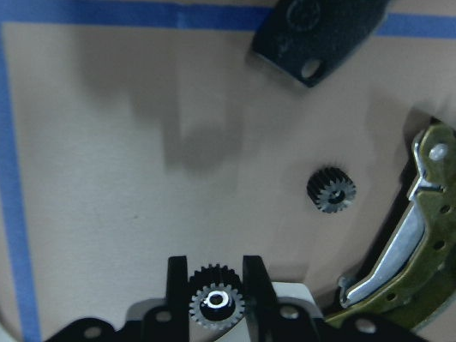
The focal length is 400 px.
(1) On which side, left or right, of the fingers is the gear at pixel (331, 189)? Reply in plain English.
Solution: To bring the tool in line with the gear at pixel (331, 189), nudge it right.
(2) Relative to the claw's center line in the wrist camera, how far up or down is the gear at pixel (331, 189)? Use centimetres. Reply in plain English.
Solution: Relative to where the jaws point in the wrist view, the gear at pixel (331, 189) is 2.8 centimetres up.
(3) If the hand keeps moving straight where it points, how far until the fingertips are level with the gear at pixel (331, 189)? Use centimetres. Reply in plain English.
Solution: Ignoring sideways offset, the gear at pixel (331, 189) is ahead of the fingertips along the gripper's axis by 3.9 centimetres.
